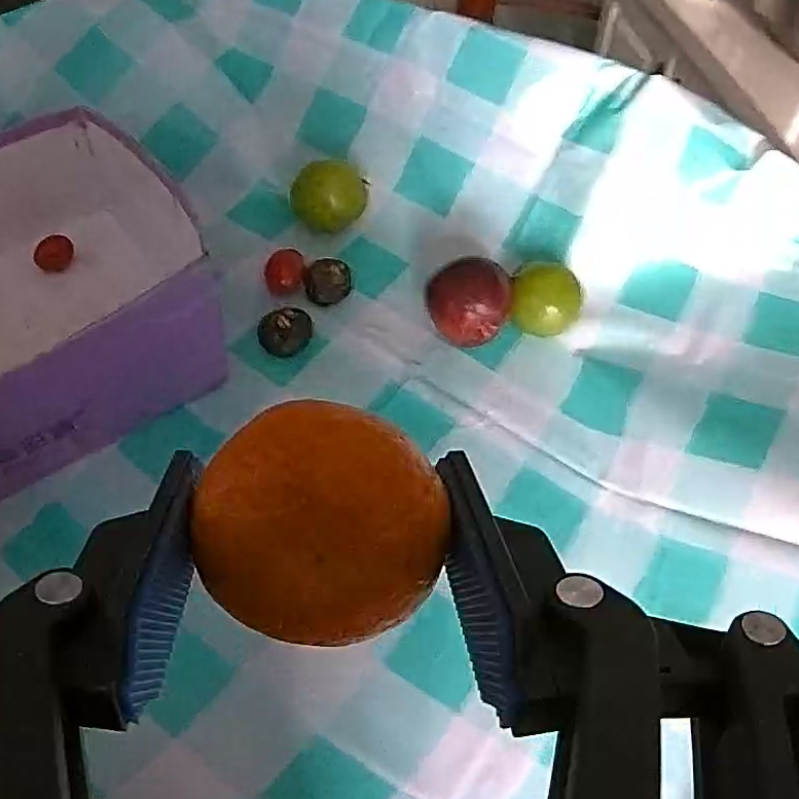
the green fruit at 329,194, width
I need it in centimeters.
6.9 cm.
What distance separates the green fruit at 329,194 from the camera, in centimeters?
53.2 cm.
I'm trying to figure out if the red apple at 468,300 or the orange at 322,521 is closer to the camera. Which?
The orange.
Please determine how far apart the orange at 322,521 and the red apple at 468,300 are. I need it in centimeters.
37.8 cm.
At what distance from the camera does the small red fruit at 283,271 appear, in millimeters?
499 mm.
